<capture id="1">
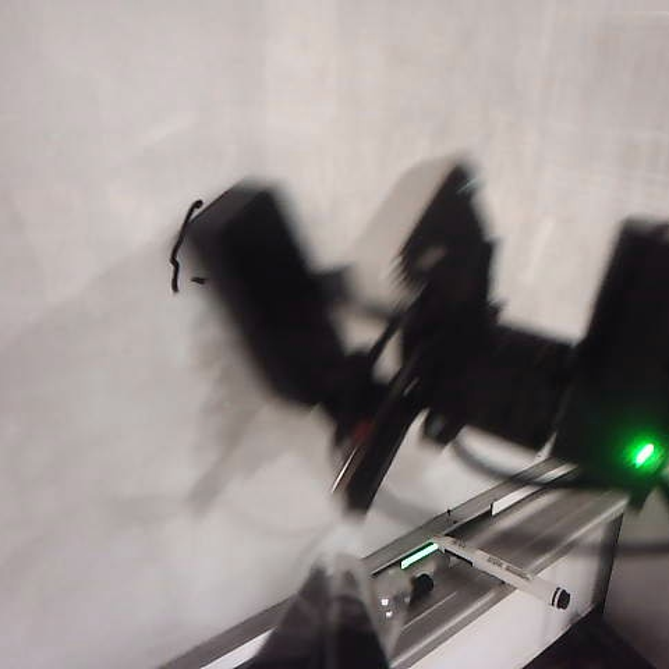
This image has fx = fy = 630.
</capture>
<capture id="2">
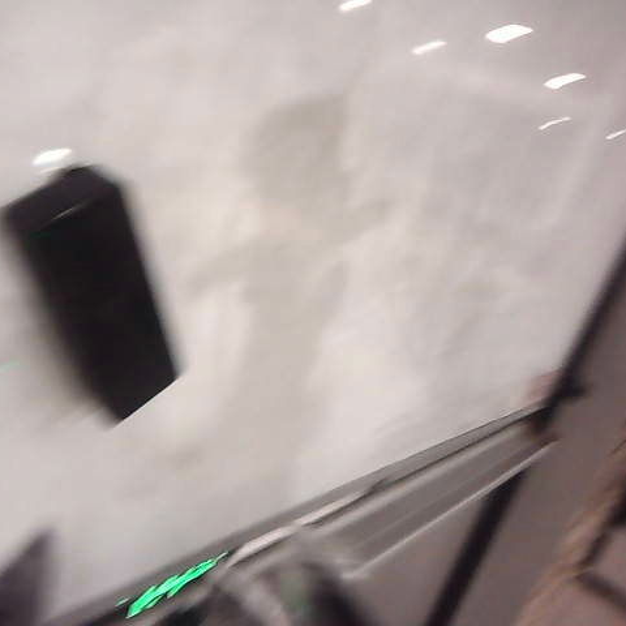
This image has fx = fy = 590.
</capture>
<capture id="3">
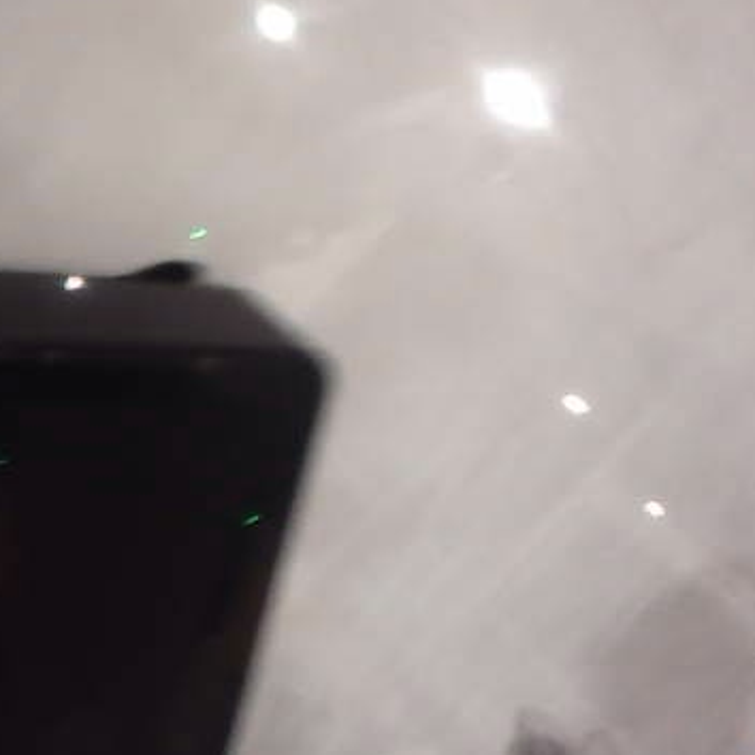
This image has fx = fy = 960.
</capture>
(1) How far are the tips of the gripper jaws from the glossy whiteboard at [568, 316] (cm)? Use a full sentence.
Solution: The gap from the gripper tips to the glossy whiteboard at [568, 316] is around 11.5 centimetres.
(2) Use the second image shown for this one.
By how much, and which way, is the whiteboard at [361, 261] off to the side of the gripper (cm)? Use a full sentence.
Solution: Compared with the fingertips, the whiteboard at [361, 261] sits off to the side by 10.5 centimetres to the right.
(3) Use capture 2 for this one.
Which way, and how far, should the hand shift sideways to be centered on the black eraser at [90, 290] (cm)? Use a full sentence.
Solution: The off-center distance of the black eraser at [90, 290] from the gripper centerline is 5.2 centimetres to the left.
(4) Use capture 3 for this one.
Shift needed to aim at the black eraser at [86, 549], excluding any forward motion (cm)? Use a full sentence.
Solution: Aiming the tool tip at the black eraser at [86, 549] without moving forward requires 1.0 centimetres to the left and 0.2 centimetres up.
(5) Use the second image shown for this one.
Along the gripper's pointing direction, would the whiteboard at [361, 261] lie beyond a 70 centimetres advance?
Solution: no
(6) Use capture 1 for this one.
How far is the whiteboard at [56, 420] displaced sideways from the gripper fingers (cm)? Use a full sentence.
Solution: The left-right offset of the whiteboard at [56, 420] with respect to the end effector is 15.5 centimetres to the left.
